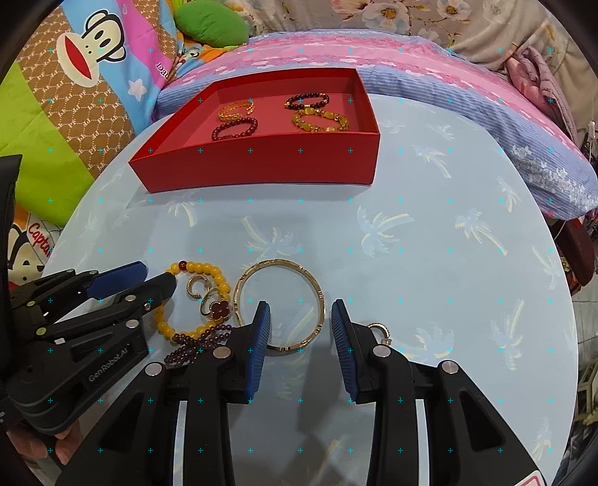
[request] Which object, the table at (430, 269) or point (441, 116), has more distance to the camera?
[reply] Point (441, 116)
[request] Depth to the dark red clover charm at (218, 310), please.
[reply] About 5.4 in
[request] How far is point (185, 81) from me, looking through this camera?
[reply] About 15.8 in
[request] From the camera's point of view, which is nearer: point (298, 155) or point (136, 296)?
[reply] Point (136, 296)
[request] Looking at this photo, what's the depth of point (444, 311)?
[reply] About 4.8 in
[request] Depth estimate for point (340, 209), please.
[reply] About 6.8 in
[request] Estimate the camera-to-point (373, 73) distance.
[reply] About 12.0 in
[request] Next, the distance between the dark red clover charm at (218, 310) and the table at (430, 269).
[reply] About 5.6 in
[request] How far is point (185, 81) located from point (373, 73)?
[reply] About 17.1 in
